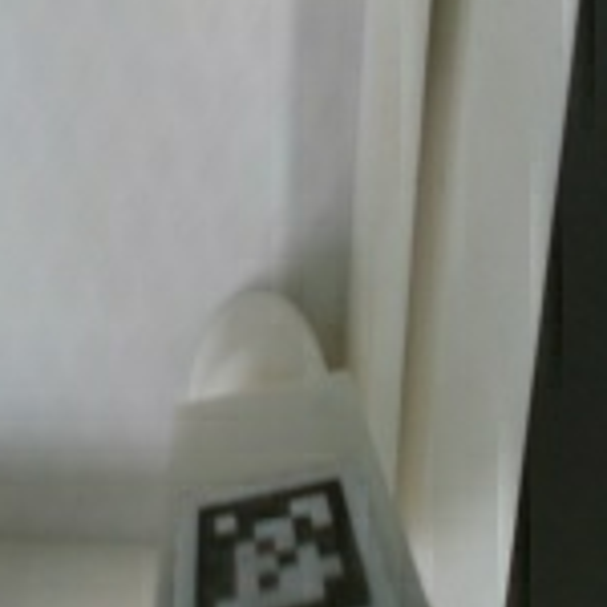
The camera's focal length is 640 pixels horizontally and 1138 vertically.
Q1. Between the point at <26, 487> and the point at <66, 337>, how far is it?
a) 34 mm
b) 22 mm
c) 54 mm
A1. b

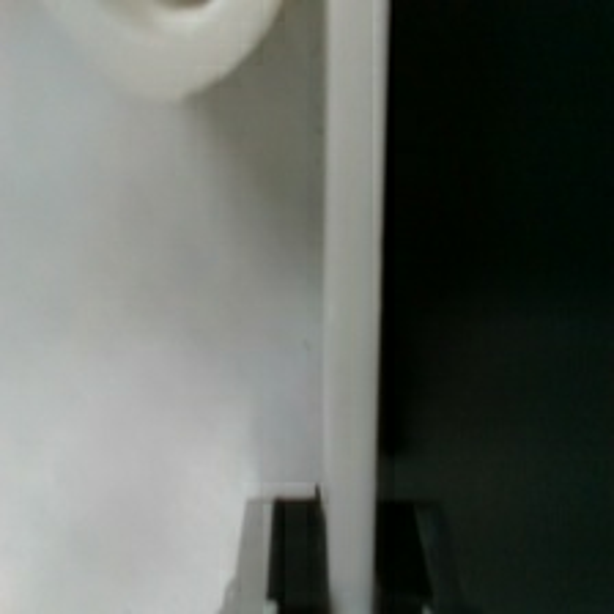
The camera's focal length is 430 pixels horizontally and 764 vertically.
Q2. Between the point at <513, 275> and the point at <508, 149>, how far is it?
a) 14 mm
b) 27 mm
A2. a

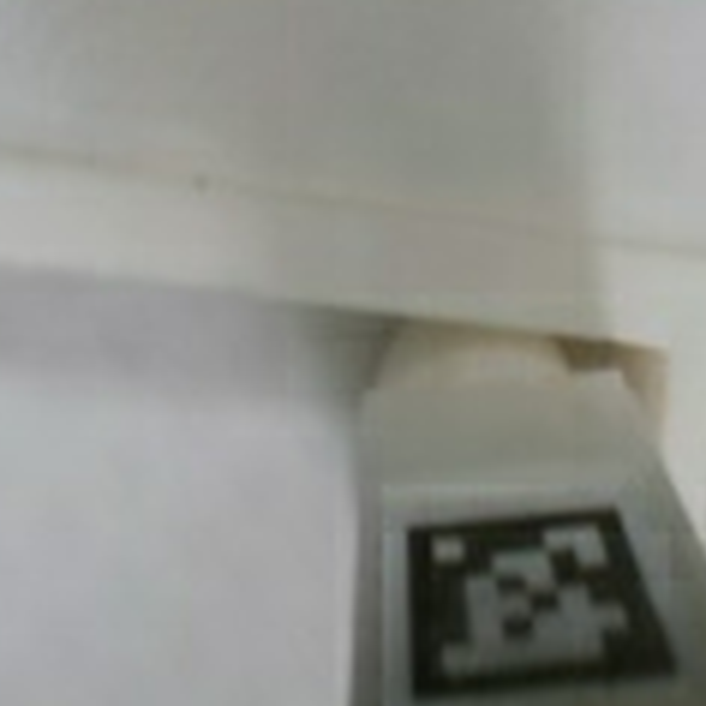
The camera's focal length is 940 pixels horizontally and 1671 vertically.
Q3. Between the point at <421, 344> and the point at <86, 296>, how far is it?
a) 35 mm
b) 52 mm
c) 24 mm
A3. b

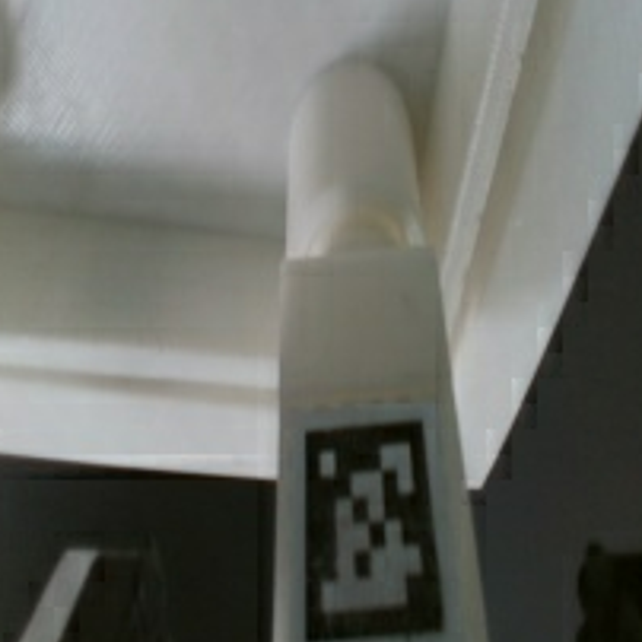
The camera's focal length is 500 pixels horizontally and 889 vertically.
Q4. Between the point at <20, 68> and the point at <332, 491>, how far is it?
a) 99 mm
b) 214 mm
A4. a

